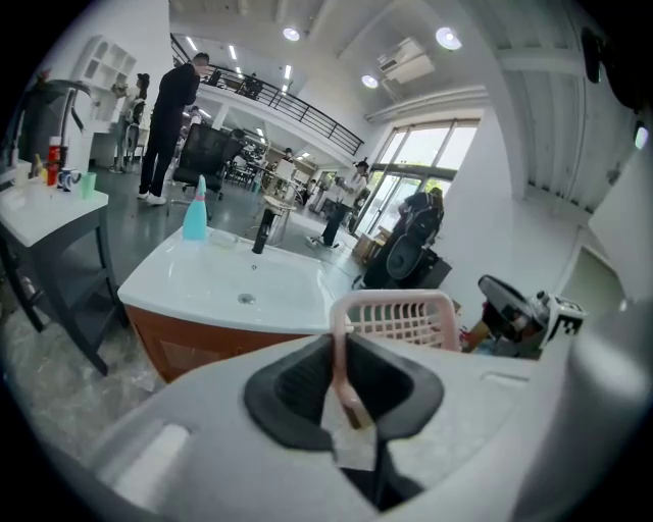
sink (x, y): (194, 290)
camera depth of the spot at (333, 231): 2.66 meters
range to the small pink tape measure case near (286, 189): No small pink tape measure case visible
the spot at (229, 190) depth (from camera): 2.79 meters
